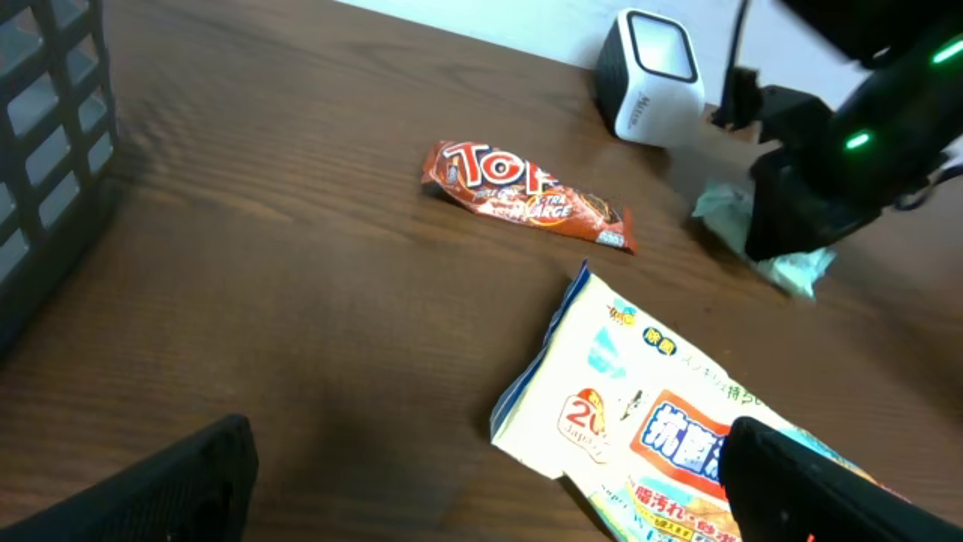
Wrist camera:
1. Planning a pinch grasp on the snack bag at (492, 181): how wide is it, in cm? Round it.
Roughly 4 cm.
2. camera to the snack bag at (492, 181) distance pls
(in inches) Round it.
It's roughly 13 in from the lens.
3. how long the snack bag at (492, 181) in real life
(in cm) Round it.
Probably 16 cm.
